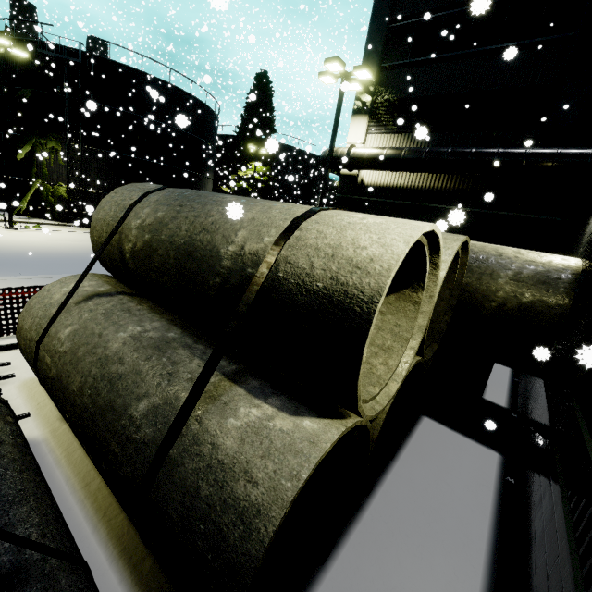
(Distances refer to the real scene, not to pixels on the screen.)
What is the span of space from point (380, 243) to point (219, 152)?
41869 mm

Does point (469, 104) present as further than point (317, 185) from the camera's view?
No

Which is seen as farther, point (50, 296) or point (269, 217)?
point (50, 296)

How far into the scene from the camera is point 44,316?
4438mm

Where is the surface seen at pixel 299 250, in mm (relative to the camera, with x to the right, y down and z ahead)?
(30, -429, 2775)

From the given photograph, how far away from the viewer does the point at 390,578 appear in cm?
321

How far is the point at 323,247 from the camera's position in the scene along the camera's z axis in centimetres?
268

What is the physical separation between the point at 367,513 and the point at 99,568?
3035mm

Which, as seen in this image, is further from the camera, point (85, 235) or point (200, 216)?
point (85, 235)

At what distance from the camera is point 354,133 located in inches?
583

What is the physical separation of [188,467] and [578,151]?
1325 cm

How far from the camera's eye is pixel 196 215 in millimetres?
3830

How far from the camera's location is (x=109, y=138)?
2266cm

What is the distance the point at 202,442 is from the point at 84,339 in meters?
2.44

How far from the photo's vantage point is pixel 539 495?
11.1 ft

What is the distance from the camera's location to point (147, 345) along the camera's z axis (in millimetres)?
3449

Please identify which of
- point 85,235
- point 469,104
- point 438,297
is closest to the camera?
point 438,297

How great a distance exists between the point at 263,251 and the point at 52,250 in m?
17.5

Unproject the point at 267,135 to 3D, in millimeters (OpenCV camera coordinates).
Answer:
(-3238, -18417, 33969)

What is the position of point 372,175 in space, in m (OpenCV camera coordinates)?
(3.79, -5.99, 14.69)

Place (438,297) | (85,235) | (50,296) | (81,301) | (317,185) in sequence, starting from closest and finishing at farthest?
1. (81,301)
2. (50,296)
3. (438,297)
4. (85,235)
5. (317,185)

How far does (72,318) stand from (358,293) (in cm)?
409

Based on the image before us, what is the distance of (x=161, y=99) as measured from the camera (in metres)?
9.57
